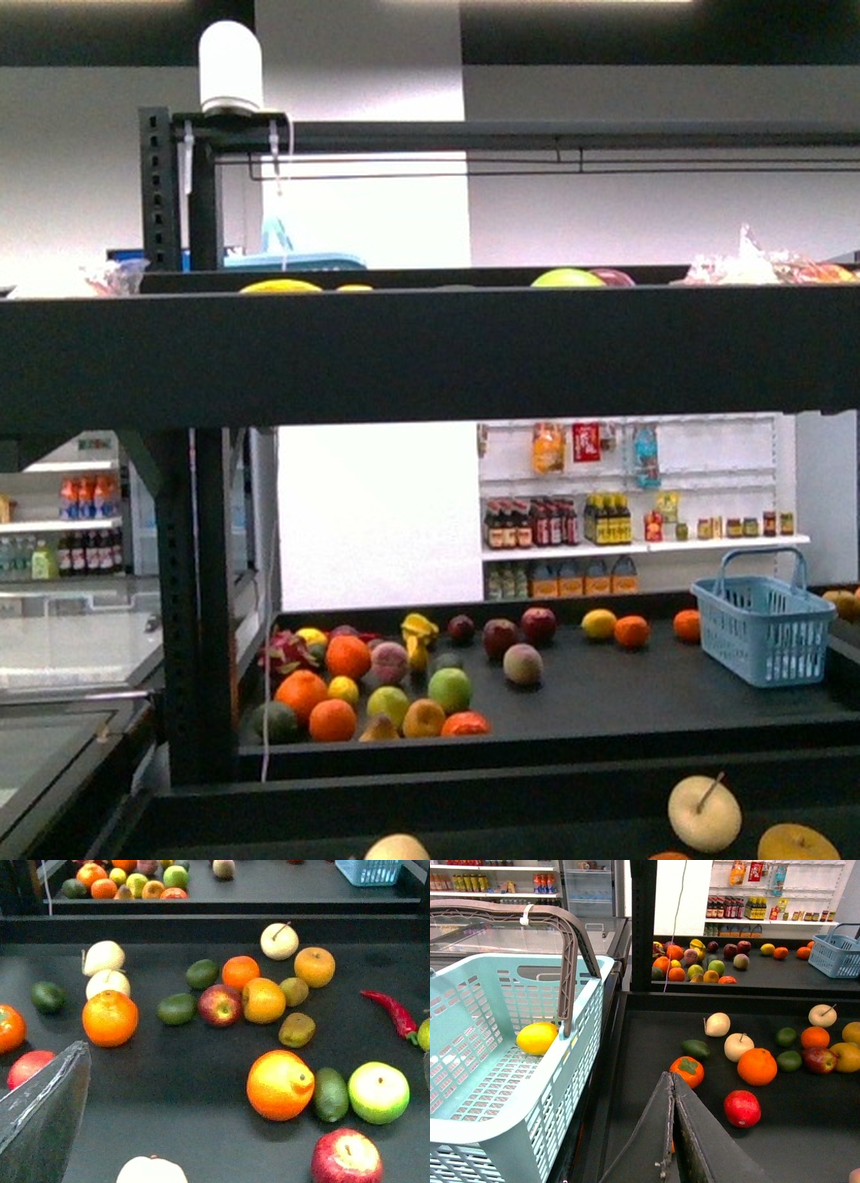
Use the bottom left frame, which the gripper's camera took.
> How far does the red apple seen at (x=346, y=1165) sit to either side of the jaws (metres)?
Right by 0.14 m.
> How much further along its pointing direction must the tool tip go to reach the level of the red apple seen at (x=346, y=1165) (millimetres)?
214 mm.
